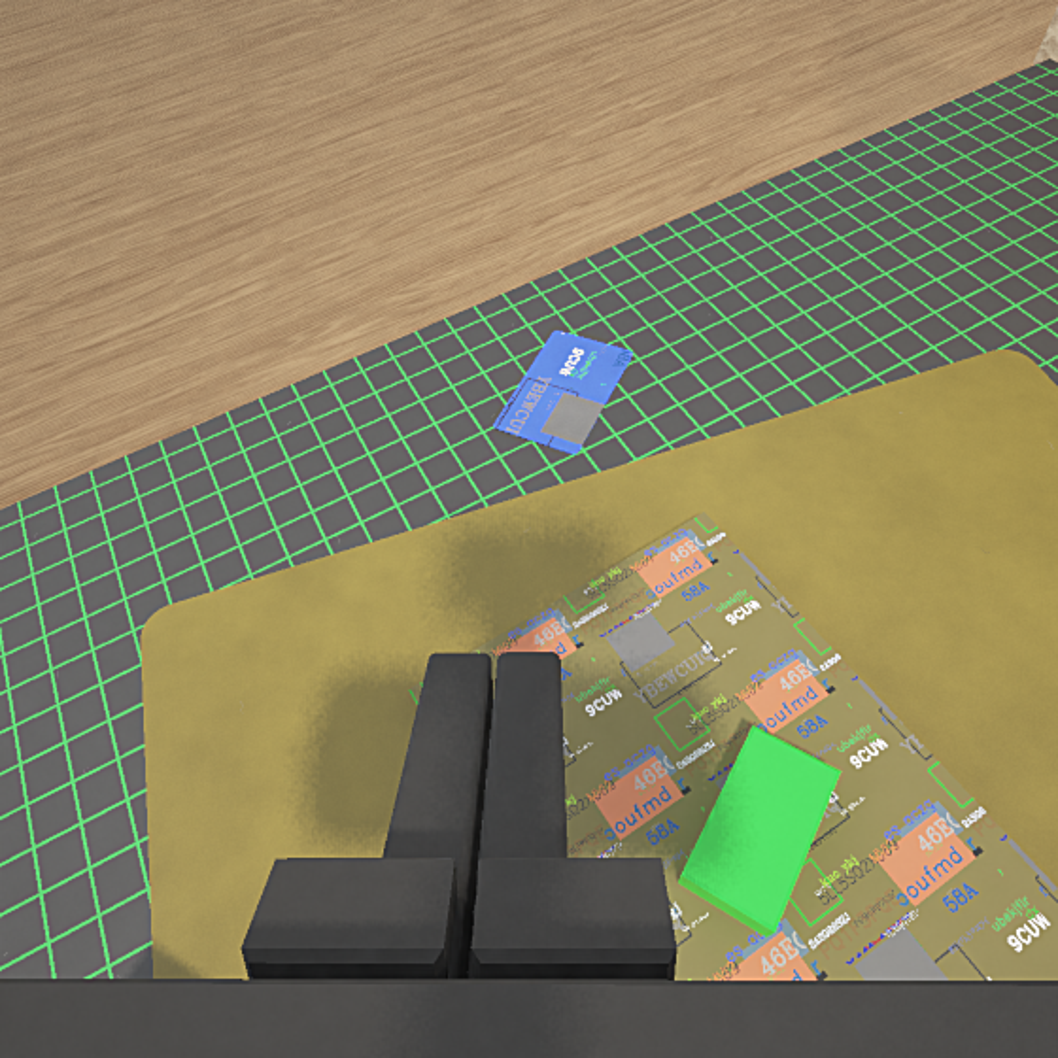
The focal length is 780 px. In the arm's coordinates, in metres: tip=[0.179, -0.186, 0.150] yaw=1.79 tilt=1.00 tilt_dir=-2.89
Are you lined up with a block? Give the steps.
Block: pixel (760, 832)
Going straight down, the gripper lands at: (555, 873)
Offset right in the image: about 0.078 m
Offset up in the image: about 0.010 m
Image right, in the arm's axes = (cos(yaw), sin(yaw)) = (cos(1.79), sin(1.79)) = (-0.217, 0.976)
Image up, in the arm's axes = (-sin(yaw), cos(yaw)) = (-0.976, -0.217)
Move = offset right * image right + offset up * image up = 0.078 * (-0.217, 0.976) + 0.010 * (-0.976, -0.217) = (-0.027, 0.074) m
Target = tip + move = (0.179, -0.186) + (-0.027, 0.074) = (0.152, -0.112) m
Length of the move = sqrt((-0.027)^2 + 0.074^2) = 0.079 m
Lined up (within 0.02 m)? 0.079 >= 0.02, so no
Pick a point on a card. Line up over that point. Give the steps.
Card: pixel (563, 392)
Going straight down, the gripper lands at: (555, 873)
Offset right in the image: about 0.009 m
Offset up in the image: about 0.267 m
Image right, in the arm's axes = (cos(yaw), sin(yaw)) = (cos(1.79), sin(1.79)) = (-0.217, 0.976)
Image up, in the arm's axes = (-sin(yaw), cos(yaw)) = (-0.976, -0.217)
Move = offset right * image right + offset up * image up = 0.009 * (-0.217, 0.976) + 0.267 * (-0.976, -0.217) = (-0.263, -0.049) m
Target = tip + move = (0.179, -0.186) + (-0.263, -0.049) = (-0.084, -0.235) m
Length of the move = sqrt((-0.263)^2 + (-0.049)^2) = 0.268 m
Lined up to begin with (within 0.02 m)? 0.268 >= 0.02, so no
